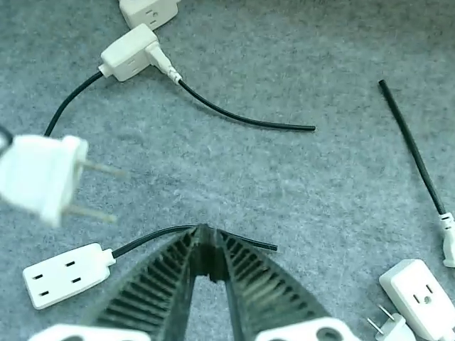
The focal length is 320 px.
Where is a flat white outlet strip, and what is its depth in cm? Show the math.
Pixel: (66, 275)
Opposite edges: (62, 253), (78, 293)
Size in the image = √((78 - 62)² + (293 - 253)²) = 43 px
Physical size ≈ 3.0 cm
Depth = focal length × physical size / size in the image = 320 × 3.0 / 43 = 22.3 cm
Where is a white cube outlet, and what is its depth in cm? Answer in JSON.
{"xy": [419, 288], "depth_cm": 22.1}
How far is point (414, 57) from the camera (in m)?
0.307
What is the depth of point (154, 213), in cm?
25.5
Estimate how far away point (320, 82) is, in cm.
29.7
